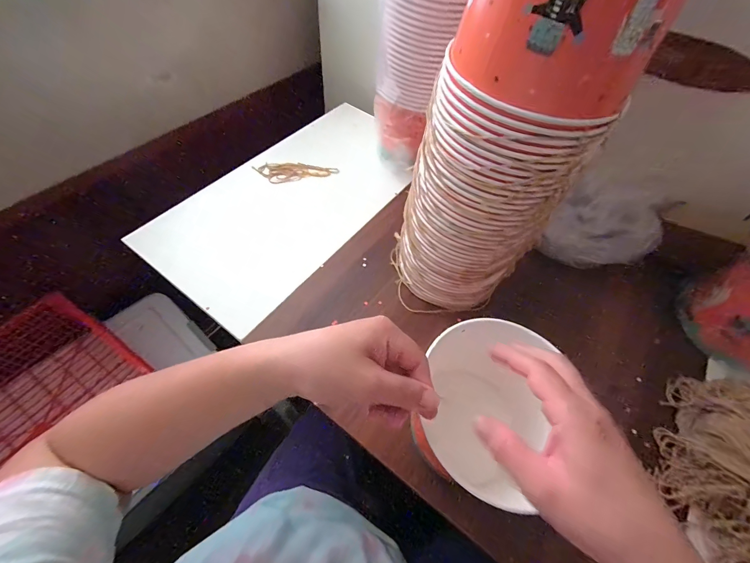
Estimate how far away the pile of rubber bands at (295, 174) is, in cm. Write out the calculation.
Opposite edges: (259, 174), (339, 170)
Real size ≈ 16.2 cm
Size in pixels = sqrt((339 - 259)^2 + (174 - 170)^2) = 80 px
Focal length ≈ 320 px
Depth = focal length * real size / size in pixels = 320 * 16.2 / 80 = 64.8 cm
